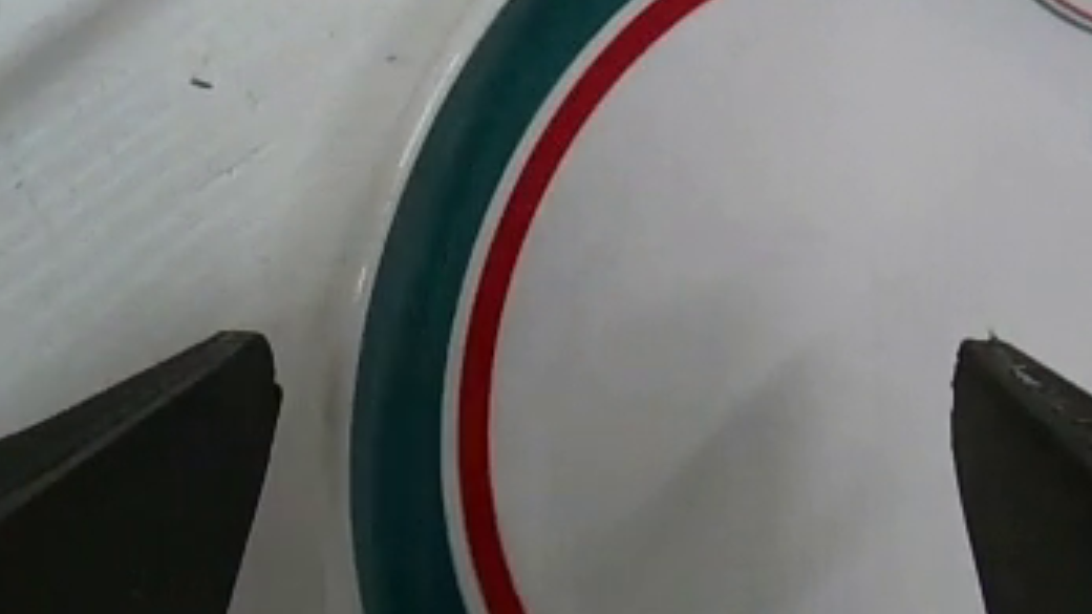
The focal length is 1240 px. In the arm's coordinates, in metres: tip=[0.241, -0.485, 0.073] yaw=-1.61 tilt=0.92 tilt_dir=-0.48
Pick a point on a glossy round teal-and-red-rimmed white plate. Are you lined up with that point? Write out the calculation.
Glossy round teal-and-red-rimmed white plate: pixel (879, 77)
Spot straight below the gripper: (470, 316)
Error right in the picture ≈ 0.078 m
Error up in the picture ≈ 0.038 m
Picture right, in the arm's axes = (cos(yaw), sin(yaw)) = (cos(-1.61), sin(-1.61)) = (-0.039, -0.999)
Picture up, in the arm's axes = (-sin(yaw), cos(yaw)) = (0.999, -0.039)
Move = error right · picture right + error up · picture up = 0.078 · (-0.039, -0.999) + 0.038 · (0.999, -0.039) = (0.035, -0.079) m
Goal = tip + move = (0.241, -0.485) + (0.035, -0.079) = (0.276, -0.564) m
Length of the move = √(0.035² + (-0.079)²) = 0.086 m
Lined up (within 0.02 m)? 0.086 ≥ 0.02, so no
